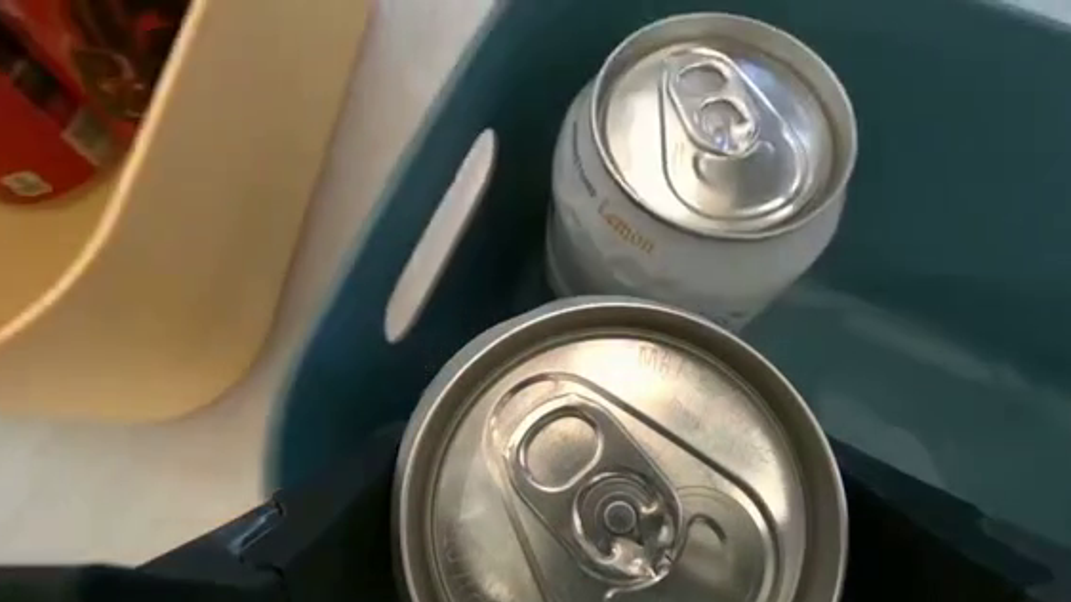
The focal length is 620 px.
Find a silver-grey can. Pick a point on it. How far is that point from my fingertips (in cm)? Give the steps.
Where the fingertips would meet: at (579, 456), depth ≈ 11.0 cm
Silver-grey can: at (620, 505), depth ≈ 7.4 cm
Forward = object depth - fingertip depth = 7.4 - 11.0 = -3.6 cm
Right of the fingertips ≈ 0.2 cm
Down from the fingertips ≈ 0.0 cm
Straight-line distance = √(forward² + right² + down²) = √((-3.6)² + 0.2² + 0.0²) = 3.6 cm
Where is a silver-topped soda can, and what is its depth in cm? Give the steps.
Location: (704, 153)
Opposite edges: (560, 137), (842, 194)
Apparent size = √((842 - 560)² + (194 - 137)²) = 288 px
Physical size ≈ 5.6 cm
Distance from the camera = focal length · physical size / apparent size = 620 · 5.6 / 288 = 12.1 cm
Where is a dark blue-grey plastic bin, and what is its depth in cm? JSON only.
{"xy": [946, 334], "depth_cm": 23.9}
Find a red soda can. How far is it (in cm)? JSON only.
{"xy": [2, 126], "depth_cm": 20.3}
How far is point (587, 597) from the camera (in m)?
0.072
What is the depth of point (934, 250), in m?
0.205
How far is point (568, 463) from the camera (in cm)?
7.5
